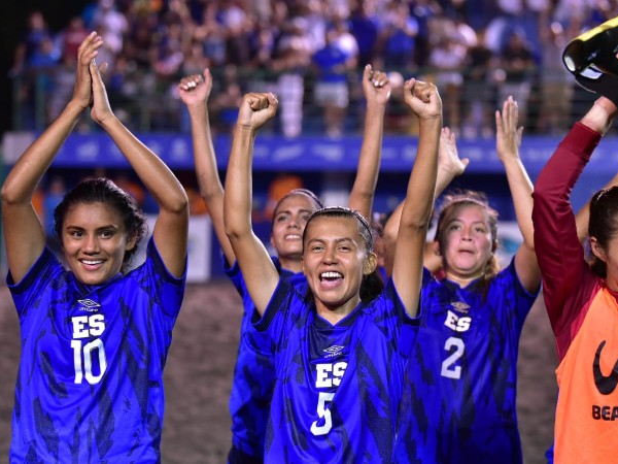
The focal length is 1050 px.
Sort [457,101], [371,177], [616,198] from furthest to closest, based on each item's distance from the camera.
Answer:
[457,101] → [371,177] → [616,198]

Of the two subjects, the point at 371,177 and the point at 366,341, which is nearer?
the point at 366,341

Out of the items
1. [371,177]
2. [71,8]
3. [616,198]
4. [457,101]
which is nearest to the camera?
[616,198]

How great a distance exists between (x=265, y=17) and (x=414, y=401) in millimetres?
13138

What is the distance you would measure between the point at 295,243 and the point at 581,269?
1.52m

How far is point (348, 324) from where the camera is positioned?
369cm

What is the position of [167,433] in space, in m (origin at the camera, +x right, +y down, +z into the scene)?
(-1.04, 1.48, 7.72)

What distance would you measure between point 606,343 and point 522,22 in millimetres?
12750

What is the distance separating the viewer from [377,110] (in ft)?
14.1

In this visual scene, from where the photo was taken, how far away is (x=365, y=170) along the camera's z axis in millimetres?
4366

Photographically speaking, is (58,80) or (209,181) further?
(58,80)

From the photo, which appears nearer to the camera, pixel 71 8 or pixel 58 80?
pixel 58 80

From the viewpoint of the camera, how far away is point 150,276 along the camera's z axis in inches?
155

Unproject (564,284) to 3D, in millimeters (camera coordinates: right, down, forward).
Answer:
(850, 173, 3451)

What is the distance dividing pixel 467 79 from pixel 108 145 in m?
5.40

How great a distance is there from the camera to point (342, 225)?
3738 mm

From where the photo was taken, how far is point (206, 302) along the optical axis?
13.3 metres

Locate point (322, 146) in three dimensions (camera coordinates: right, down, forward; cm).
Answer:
(20, -124, 1525)

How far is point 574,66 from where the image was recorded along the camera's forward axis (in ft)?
10.8

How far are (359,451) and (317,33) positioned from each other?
1305 cm

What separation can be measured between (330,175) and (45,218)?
4318 mm

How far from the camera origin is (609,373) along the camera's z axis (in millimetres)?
3349

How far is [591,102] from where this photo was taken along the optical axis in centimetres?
1458
